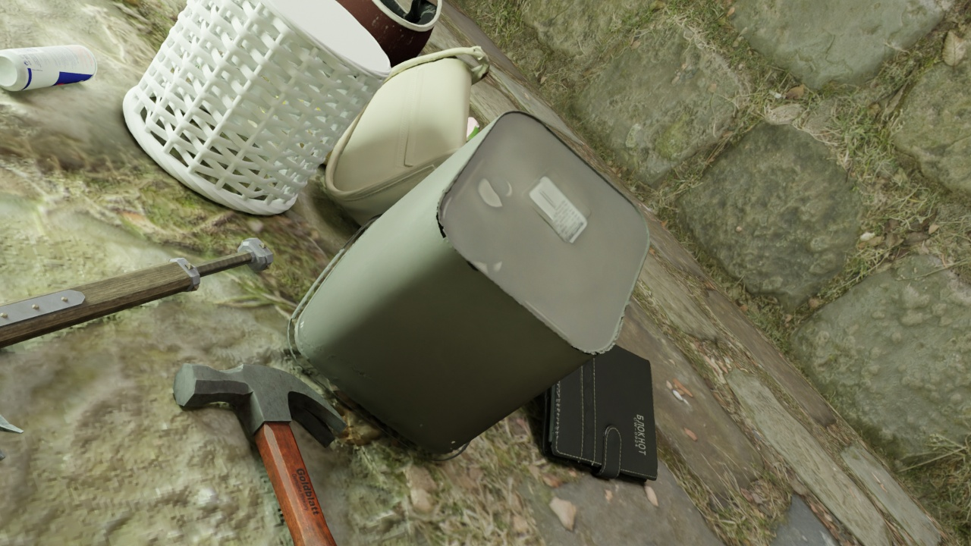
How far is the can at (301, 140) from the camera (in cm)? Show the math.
Edge pixels: (262, 128), (347, 128)
Real size ≈ 10.6 cm
Apparent size = 347 - 262 = 85 px
Focal length ≈ 700 px
Distance = focal length × real size / apparent size = 700 × 10.6 / 85 = 87.3 cm
